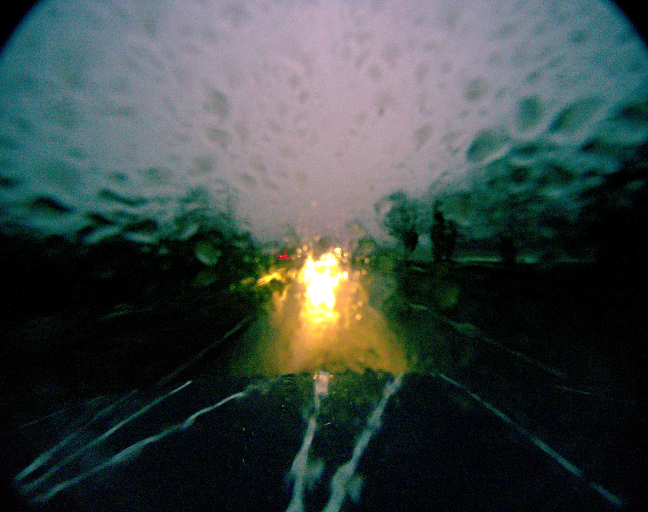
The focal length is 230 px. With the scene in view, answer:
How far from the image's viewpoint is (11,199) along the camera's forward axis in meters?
17.6

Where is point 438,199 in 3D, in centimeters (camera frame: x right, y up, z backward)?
(1843, 953, -3708)

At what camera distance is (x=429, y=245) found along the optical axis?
36193 mm

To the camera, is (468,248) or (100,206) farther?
(468,248)

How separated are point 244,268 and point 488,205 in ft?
73.0

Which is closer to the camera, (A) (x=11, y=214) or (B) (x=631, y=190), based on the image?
(B) (x=631, y=190)

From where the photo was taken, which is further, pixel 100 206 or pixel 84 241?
pixel 84 241

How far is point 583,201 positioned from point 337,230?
4164cm

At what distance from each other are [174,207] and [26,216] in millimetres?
13012

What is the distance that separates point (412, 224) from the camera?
4318 cm

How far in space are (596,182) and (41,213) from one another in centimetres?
4408

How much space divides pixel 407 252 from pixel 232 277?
2982 centimetres

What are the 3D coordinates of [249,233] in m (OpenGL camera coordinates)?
(-15.99, 5.37, -48.03)

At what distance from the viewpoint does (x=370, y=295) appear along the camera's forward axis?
29.9 feet

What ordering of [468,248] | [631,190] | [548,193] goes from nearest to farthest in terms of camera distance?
[548,193], [631,190], [468,248]

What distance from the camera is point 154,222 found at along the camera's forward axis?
24084 millimetres

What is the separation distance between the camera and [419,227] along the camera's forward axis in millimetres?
38616

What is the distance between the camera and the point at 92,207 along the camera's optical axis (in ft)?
73.0

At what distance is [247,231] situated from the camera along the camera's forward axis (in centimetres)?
4432

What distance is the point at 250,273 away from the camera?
2486 cm

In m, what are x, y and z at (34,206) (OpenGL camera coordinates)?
(-23.73, 4.27, -18.57)

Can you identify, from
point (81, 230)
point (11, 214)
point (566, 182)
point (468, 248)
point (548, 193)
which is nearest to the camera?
point (548, 193)

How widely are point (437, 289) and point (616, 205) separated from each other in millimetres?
15385
